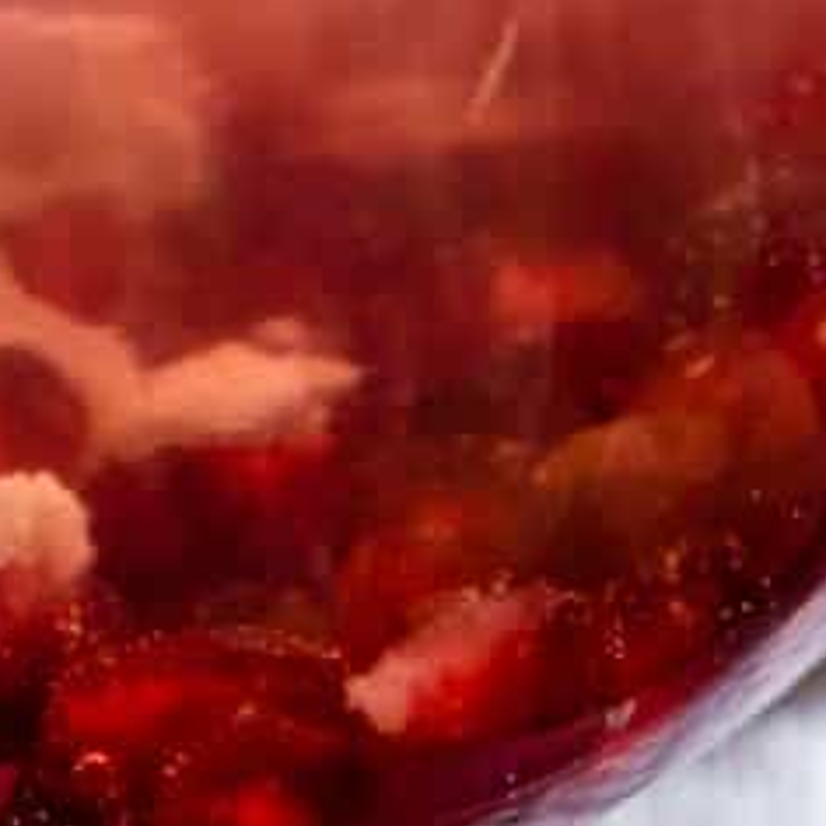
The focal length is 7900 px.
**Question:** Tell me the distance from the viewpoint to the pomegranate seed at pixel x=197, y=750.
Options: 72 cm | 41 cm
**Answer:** 41 cm

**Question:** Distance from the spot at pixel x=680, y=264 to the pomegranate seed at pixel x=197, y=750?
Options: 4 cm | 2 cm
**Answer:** 4 cm

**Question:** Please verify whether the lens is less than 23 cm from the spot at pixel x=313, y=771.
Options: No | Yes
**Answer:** No

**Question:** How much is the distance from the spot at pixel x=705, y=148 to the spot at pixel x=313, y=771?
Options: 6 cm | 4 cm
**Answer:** 4 cm

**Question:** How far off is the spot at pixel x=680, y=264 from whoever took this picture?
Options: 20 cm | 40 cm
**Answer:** 40 cm

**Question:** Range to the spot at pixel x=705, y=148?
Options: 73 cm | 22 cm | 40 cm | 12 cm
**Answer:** 40 cm

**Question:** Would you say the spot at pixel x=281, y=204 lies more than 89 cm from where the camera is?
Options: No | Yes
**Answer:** No

